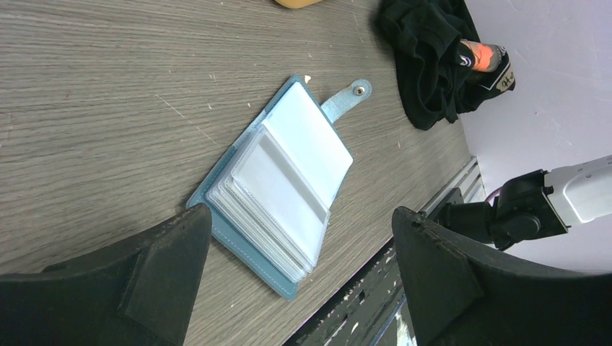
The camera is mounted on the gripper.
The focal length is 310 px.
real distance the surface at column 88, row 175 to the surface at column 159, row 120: 49 mm.
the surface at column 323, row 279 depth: 265 mm.
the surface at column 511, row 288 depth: 63 mm.
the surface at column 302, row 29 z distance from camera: 301 mm.
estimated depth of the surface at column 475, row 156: 724 mm.
